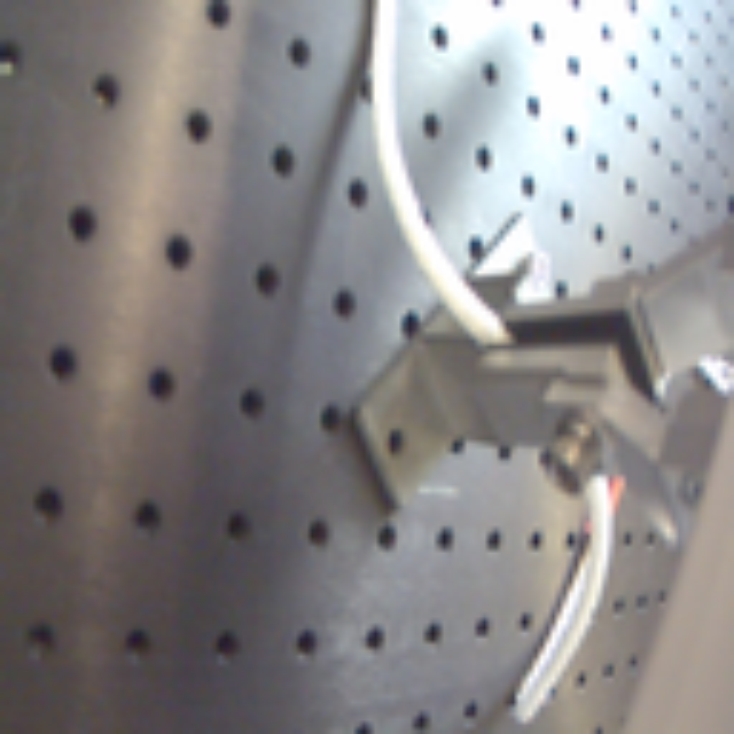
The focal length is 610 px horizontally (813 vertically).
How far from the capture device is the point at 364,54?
6.77 inches

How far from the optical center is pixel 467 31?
0.197m

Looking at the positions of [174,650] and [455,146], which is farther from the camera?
[455,146]

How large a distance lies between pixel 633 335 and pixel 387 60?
0.093 meters

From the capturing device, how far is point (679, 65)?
0.984 ft

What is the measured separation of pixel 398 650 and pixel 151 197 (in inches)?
5.01

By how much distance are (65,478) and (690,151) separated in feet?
1.083

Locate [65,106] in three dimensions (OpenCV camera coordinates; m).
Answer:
(-0.071, -0.046, 0.123)

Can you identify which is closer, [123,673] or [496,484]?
[123,673]

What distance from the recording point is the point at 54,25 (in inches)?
4.71

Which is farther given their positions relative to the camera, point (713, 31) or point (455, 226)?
point (713, 31)

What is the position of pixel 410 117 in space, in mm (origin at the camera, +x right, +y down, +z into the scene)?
(12, -60, 183)

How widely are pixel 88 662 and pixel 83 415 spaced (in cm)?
4.6

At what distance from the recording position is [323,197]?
0.544ft

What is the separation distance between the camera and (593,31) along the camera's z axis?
0.799 feet

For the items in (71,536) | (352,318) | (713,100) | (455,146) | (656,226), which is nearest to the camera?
(71,536)

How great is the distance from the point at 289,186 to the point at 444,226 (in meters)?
0.057

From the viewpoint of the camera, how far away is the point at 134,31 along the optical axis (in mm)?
132

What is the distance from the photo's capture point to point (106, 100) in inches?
5.25

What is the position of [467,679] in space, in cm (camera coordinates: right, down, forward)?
(3.4, 8.4, 20.7)

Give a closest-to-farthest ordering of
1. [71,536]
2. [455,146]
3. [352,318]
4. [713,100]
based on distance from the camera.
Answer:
[71,536] < [352,318] < [455,146] < [713,100]

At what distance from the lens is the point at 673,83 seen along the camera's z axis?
0.959ft

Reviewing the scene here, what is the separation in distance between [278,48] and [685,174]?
0.247 meters
